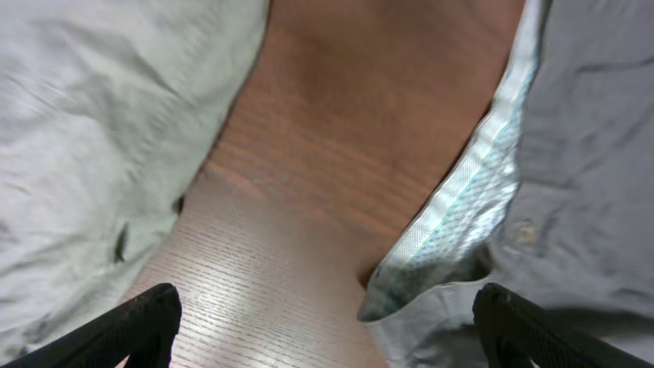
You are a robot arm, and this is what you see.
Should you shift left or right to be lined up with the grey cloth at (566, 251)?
Right
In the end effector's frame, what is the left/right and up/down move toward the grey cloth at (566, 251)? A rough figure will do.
Right 10 in / down 5 in
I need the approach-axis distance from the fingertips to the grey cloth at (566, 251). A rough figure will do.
8 in
